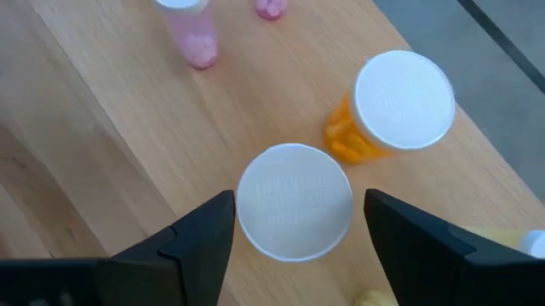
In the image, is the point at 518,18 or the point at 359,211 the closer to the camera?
the point at 359,211

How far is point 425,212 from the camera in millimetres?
80

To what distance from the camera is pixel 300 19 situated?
0.19 metres

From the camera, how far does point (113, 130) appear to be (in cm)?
30.8

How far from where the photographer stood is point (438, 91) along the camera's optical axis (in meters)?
0.12

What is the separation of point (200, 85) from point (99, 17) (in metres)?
0.08

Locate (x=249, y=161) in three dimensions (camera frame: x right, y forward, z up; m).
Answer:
(-0.017, 0.170, -0.005)

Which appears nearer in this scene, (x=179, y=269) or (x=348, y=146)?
(x=179, y=269)

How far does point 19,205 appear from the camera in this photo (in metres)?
0.28

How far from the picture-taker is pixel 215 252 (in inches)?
3.15

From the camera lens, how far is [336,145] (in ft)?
0.57

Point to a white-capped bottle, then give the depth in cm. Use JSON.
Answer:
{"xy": [293, 201], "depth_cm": 10.1}

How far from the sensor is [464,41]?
4.372 ft

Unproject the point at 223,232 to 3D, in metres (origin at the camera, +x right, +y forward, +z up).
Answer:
(-0.017, 0.087, -0.025)

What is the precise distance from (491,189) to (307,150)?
15.4 cm

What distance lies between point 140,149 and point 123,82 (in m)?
0.04

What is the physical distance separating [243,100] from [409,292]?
13.6 cm

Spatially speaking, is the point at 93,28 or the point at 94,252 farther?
the point at 94,252
